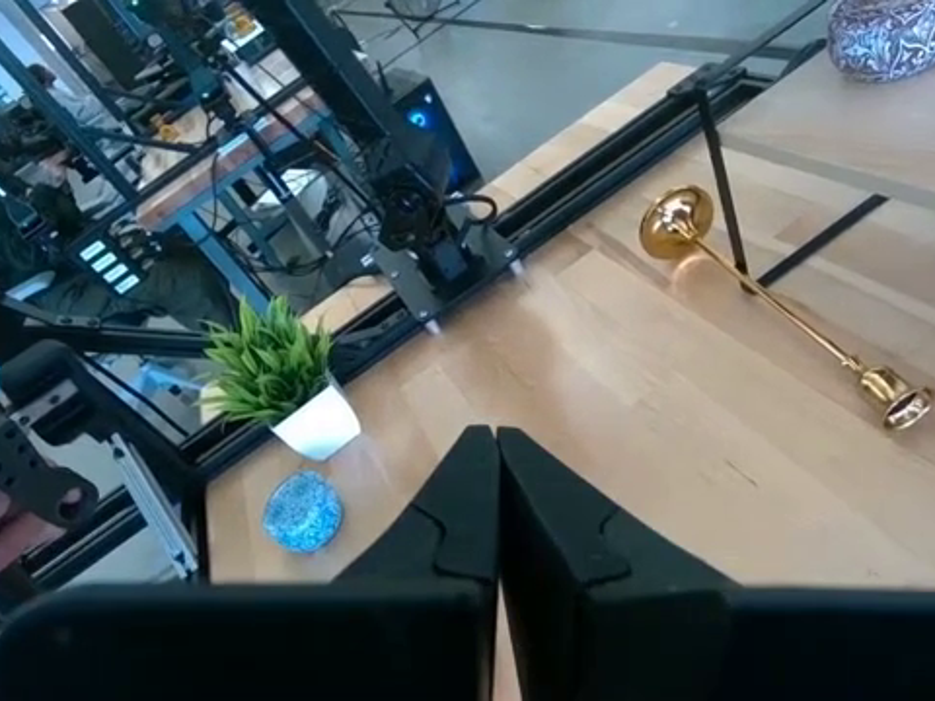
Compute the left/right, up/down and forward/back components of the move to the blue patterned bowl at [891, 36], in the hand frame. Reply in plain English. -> The TCP reaches the blue patterned bowl at [891, 36] after a tool-frame translation of 8.8 inches to the right, 3.6 inches up and 10.5 inches forward.
